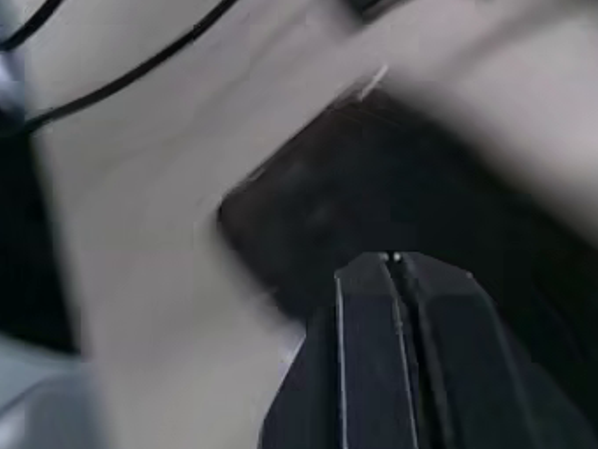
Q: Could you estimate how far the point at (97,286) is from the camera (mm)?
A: About 250mm.
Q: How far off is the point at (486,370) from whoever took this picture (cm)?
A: About 6.7cm.
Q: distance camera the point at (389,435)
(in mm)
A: About 61mm.
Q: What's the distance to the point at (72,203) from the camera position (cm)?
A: About 27.2cm.
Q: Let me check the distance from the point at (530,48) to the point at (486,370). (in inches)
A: About 6.3in.
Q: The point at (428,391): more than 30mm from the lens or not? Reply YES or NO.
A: YES.
